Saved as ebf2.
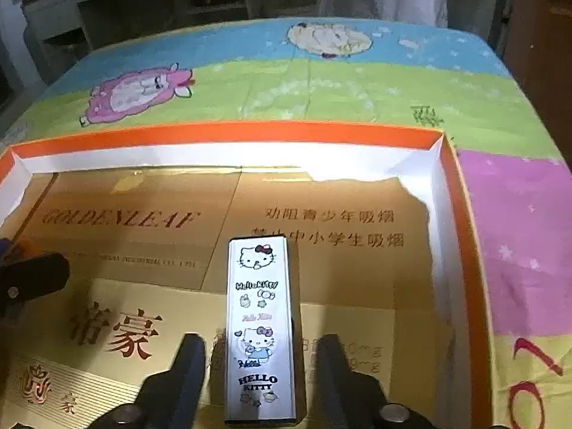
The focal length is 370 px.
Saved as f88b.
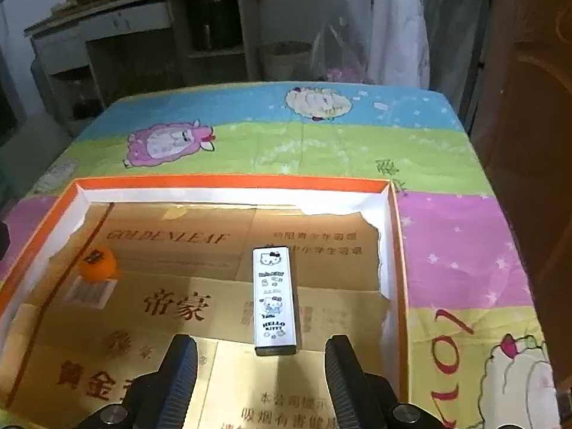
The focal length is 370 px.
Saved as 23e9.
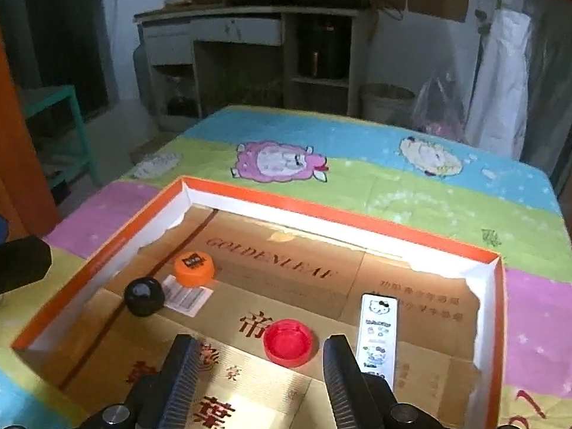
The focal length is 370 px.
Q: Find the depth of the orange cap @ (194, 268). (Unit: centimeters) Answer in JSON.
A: {"estimate_cm": 27.0}
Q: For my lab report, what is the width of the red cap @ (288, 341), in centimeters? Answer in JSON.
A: {"estimate_cm": 3.4}
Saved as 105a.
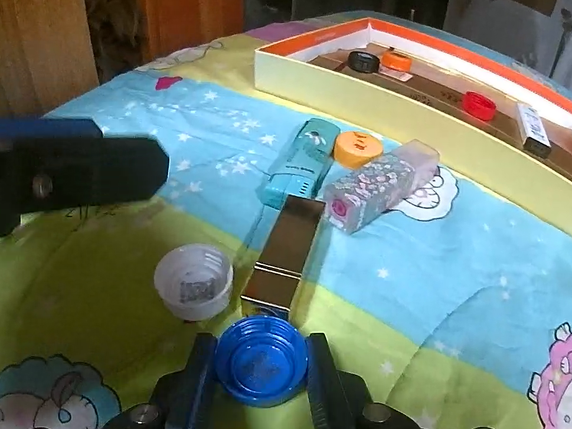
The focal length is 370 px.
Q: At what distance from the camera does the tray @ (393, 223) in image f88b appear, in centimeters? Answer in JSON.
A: {"estimate_cm": 25.3}
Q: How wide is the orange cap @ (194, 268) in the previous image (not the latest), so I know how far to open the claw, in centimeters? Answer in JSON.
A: {"estimate_cm": 3.3}
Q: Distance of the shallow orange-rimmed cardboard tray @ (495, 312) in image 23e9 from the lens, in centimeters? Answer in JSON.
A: {"estimate_cm": 21.9}
